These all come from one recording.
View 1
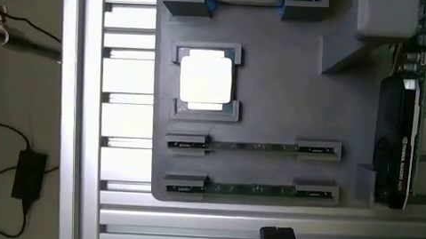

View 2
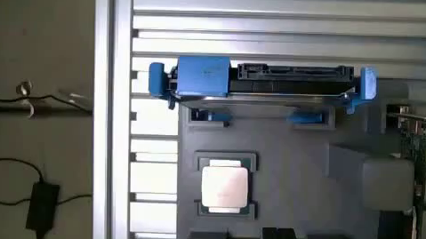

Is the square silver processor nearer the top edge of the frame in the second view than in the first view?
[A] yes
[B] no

[B] no

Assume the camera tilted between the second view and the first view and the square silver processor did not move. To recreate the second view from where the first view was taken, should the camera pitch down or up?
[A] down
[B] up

[B] up

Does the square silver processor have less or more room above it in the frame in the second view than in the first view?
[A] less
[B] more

[B] more

